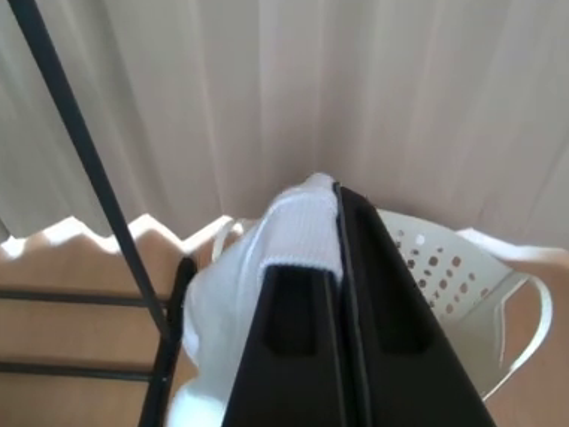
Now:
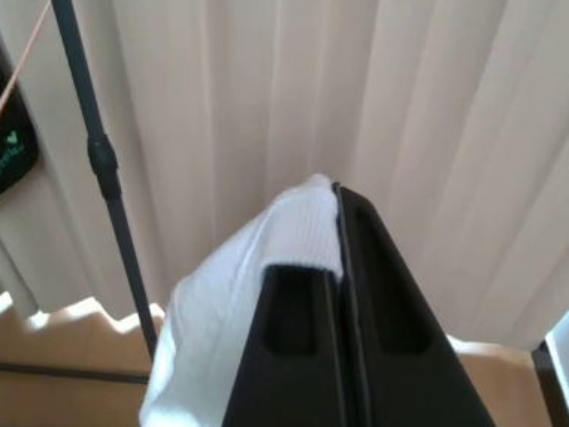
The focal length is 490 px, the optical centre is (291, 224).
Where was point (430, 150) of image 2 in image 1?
out of view
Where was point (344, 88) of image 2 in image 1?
out of view
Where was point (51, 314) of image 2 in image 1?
[26, 238]
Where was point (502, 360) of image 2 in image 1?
[562, 266]
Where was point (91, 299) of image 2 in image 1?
[71, 218]
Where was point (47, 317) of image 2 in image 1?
[21, 242]
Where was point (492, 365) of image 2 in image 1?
[550, 271]
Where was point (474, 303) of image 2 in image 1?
[533, 193]
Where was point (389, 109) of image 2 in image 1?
out of view
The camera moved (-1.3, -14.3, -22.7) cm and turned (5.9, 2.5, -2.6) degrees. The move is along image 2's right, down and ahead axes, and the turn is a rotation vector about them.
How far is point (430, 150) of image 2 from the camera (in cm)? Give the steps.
In image 1: out of view, so can't triangulate
Estimated depth ≈ 92.8 cm
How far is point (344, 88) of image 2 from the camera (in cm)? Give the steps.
In image 1: out of view, so can't triangulate
Estimated depth ≈ 85.6 cm
